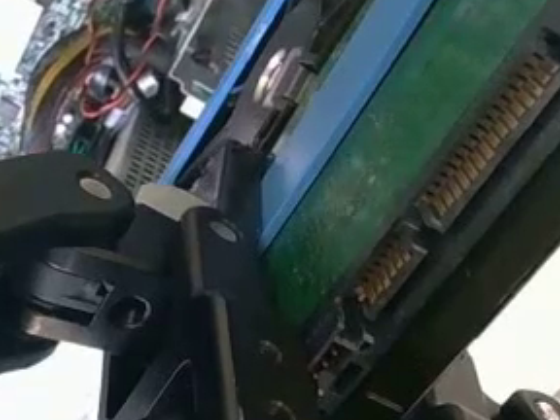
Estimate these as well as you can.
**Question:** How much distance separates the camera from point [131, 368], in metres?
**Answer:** 0.109 metres

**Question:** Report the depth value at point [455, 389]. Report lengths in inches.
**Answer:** 4.6 inches

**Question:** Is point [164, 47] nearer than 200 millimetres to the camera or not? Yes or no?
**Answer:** No

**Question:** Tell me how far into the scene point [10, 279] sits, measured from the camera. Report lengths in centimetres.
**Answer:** 10.0 centimetres

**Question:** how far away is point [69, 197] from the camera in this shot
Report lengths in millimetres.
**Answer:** 103 millimetres

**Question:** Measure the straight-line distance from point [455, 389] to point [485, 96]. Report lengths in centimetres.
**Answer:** 4.6 centimetres

